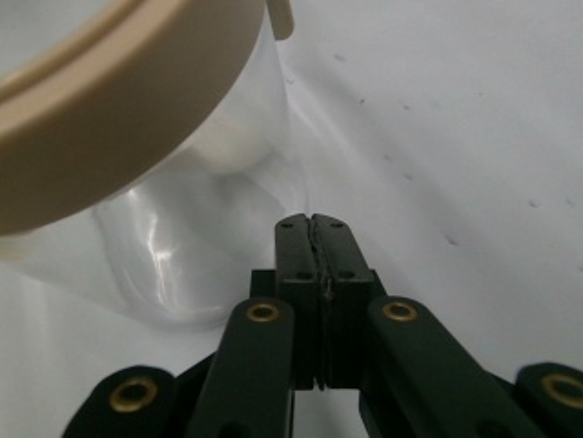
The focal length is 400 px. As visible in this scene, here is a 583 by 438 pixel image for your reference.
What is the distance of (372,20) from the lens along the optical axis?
0.168 m

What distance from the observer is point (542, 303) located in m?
0.112

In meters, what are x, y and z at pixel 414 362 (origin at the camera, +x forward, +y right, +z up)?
(0.057, 0.017, -0.020)

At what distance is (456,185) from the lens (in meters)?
0.130

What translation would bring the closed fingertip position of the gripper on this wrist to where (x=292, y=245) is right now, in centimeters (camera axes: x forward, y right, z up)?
(-2.3, -0.4, 0.1)

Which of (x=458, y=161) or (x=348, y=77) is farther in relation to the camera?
(x=348, y=77)

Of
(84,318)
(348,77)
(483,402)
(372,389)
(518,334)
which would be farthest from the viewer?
(348,77)

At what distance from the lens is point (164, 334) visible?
124 mm

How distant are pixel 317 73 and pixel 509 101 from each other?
0.070m

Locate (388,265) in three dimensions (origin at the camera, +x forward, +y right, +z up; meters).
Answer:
(0.123, 0.030, -0.014)

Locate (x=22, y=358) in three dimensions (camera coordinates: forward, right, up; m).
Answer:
(0.127, -0.090, -0.046)

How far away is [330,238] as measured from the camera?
3.59 inches

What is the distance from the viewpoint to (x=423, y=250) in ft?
0.403

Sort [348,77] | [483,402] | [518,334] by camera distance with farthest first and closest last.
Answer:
[348,77]
[518,334]
[483,402]

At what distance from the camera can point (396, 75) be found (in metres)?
0.153

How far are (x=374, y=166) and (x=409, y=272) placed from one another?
39 millimetres

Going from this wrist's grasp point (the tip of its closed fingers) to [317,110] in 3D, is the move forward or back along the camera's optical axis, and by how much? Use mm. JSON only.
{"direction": "forward", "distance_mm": 39}

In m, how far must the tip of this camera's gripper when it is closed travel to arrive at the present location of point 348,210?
0.026

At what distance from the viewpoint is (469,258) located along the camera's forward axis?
0.120m

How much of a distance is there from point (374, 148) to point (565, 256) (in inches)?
2.58

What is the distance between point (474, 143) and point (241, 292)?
0.302ft

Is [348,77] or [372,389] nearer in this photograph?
[372,389]

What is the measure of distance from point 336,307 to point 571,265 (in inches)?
3.25

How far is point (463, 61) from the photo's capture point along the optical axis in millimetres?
151

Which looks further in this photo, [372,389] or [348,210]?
[348,210]

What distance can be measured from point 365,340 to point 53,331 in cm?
11.2

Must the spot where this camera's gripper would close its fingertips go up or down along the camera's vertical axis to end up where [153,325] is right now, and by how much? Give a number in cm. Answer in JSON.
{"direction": "down", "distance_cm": 2.8}
